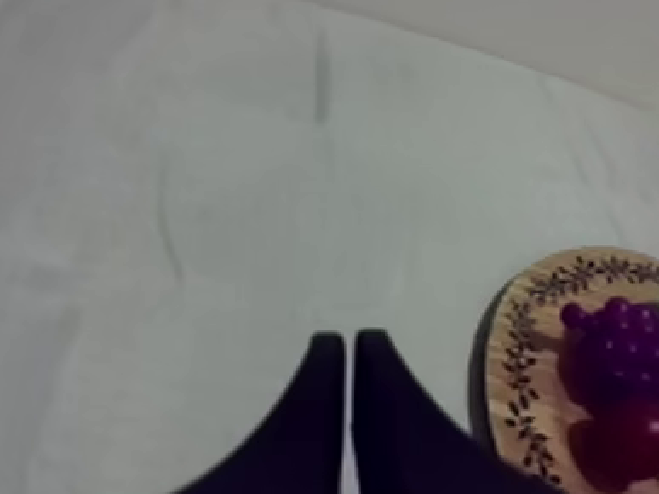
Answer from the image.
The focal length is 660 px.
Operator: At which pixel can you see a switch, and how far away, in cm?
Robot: No switch in view, so I can't say.
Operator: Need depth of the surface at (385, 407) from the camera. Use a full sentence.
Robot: The camera's distance to the surface at (385, 407) comes out to 10.0 cm.
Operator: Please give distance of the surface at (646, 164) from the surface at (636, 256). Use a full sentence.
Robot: As the crow flies, the surface at (646, 164) to the surface at (636, 256) is 18.5 cm.
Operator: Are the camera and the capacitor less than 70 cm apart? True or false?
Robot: I can't find the capacitor in this picture.
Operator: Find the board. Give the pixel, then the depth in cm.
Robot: (528, 355), 36.7 cm
